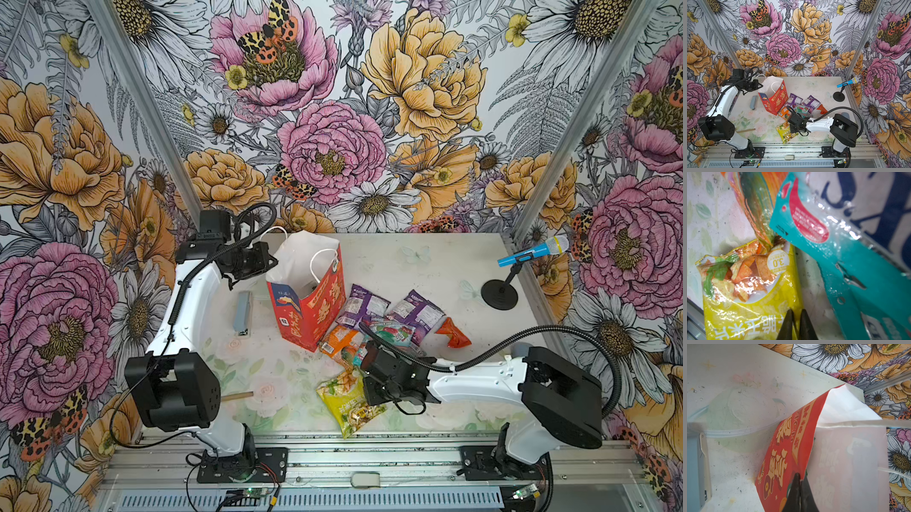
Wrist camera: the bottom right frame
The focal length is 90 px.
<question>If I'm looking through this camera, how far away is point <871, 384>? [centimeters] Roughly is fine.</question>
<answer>It's roughly 70 centimeters from the lens.</answer>
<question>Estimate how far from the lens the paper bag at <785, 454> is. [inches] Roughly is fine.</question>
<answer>I'd say 6 inches.</answer>
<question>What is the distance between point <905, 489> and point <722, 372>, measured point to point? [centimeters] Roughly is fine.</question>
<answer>Around 113 centimeters, point to point.</answer>
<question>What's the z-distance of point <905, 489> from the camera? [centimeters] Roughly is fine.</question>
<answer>Point <905, 489> sits about 63 centimeters away.</answer>
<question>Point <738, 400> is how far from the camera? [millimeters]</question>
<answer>289 millimeters, roughly.</answer>
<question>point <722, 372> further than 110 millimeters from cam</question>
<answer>yes</answer>
